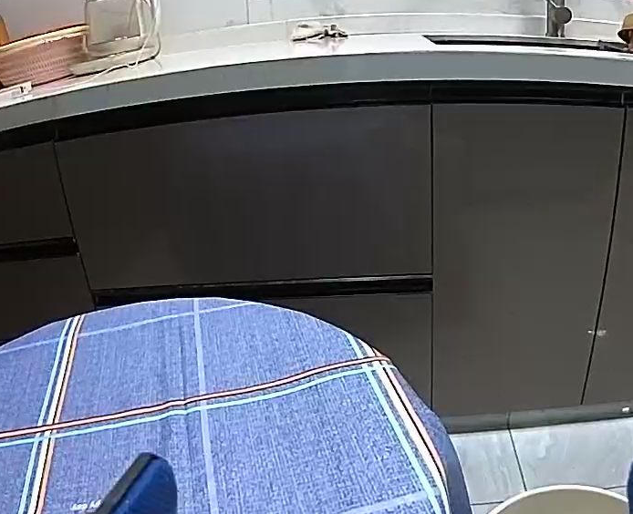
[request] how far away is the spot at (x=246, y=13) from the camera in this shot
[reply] Approximately 53.9 inches.
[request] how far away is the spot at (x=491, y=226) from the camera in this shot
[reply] Approximately 36.9 inches.
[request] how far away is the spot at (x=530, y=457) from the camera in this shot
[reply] Approximately 41.9 inches.
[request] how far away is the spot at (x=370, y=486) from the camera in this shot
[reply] Approximately 14.4 inches.
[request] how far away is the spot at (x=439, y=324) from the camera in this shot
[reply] Approximately 40.8 inches.
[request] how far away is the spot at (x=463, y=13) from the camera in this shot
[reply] Approximately 52.0 inches.
